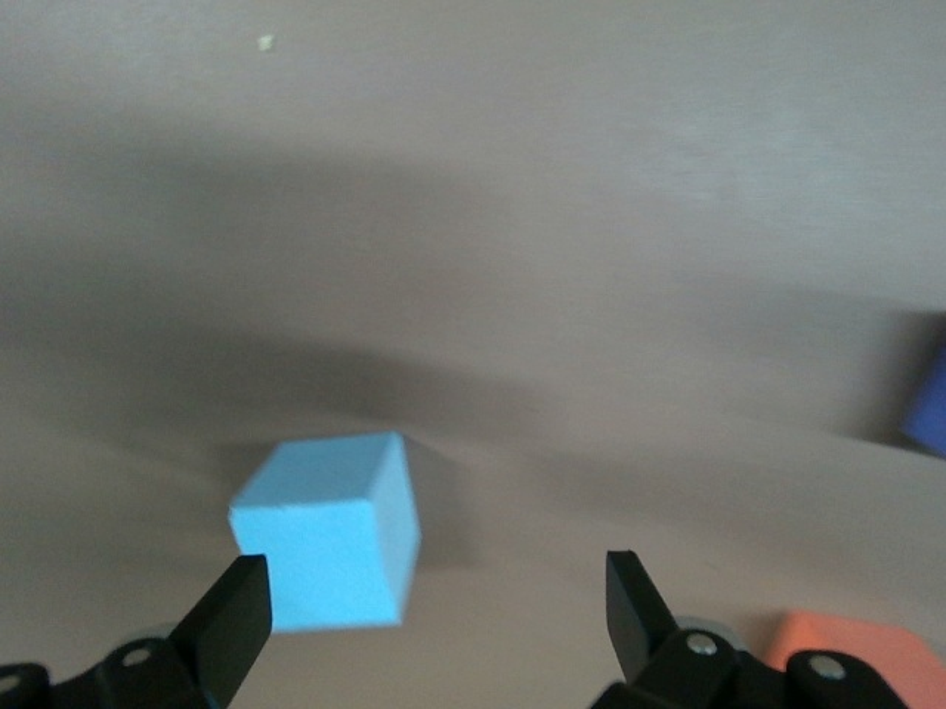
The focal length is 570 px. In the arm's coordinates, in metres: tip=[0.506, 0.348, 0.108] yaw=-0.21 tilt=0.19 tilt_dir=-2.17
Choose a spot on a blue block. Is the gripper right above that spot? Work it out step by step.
Blue block: at (327, 508)
Going straight down, the gripper lands at: (469, 413)
Error right in the image ≈ -0.048 m
Error up in the image ≈ -0.010 m
Image right, in the arm's axes = (cos(yaw), sin(yaw)) = (cos(-0.21), sin(-0.21)) = (0.978, -0.208)
Image up, in the arm's axes = (-sin(yaw), cos(yaw)) = (0.208, 0.978)
Move = error right × image right + error up × image up = -0.048 × (0.978, -0.208) + (-0.010) × (0.208, 0.978) = (-0.049, 0.000) m
Goal = tip + move = (0.506, 0.348) + (-0.049, 0.000) = (0.457, 0.348) m
Length of the move = √((-0.049)² + 0.000²) = 0.049 m
Lined up (within 0.02 m)? 0.049 ≥ 0.02, so no
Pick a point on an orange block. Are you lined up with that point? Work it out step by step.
Orange block: at (905, 660)
Going straight down, the gripper lands at: (469, 413)
Error right in the image ≈ 0.218 m
Error up in the image ≈ -0.127 m
Image right, in the arm's axes = (cos(yaw), sin(yaw)) = (cos(-0.21), sin(-0.21)) = (0.978, -0.208)
Image up, in the arm's axes = (-sin(yaw), cos(yaw)) = (0.208, 0.978)
Move = error right × image right + error up × image up = 0.218 × (0.978, -0.208) + (-0.127) × (0.208, 0.978) = (0.187, -0.170) m
Goal = tip + move = (0.506, 0.348) + (0.187, -0.170) = (0.693, 0.178) m
Length of the move = √(0.187² + (-0.170)²) = 0.253 m
Lined up (within 0.02 m)? 0.253 ≥ 0.02, so no
